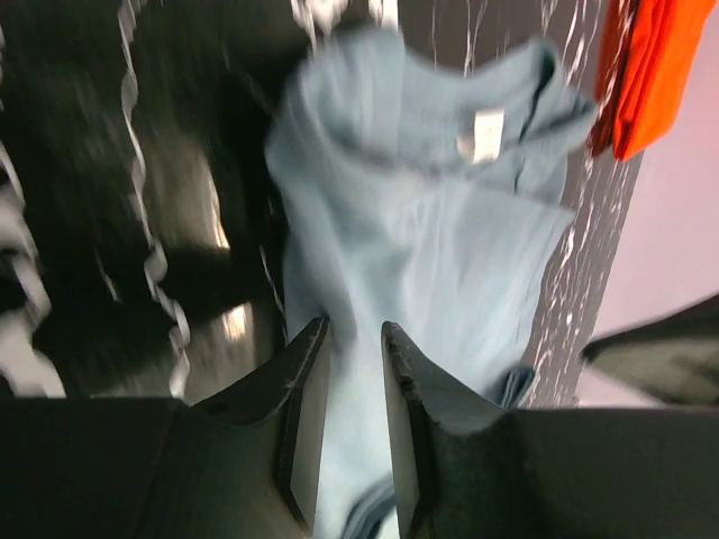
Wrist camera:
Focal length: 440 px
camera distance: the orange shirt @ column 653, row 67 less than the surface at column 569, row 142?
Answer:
No.
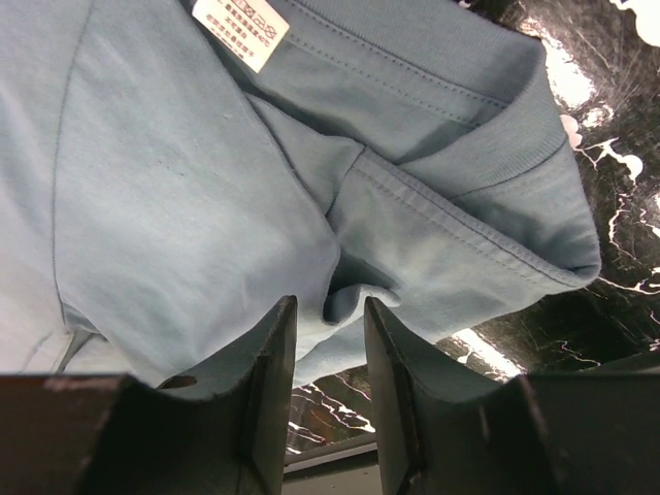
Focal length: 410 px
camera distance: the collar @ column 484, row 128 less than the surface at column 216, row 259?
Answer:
Yes.
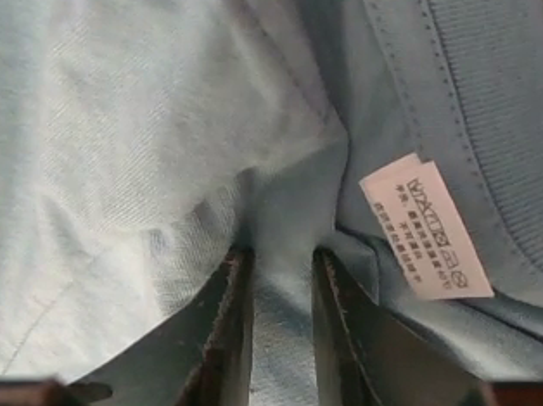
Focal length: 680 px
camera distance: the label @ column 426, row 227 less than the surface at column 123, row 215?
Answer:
Yes.
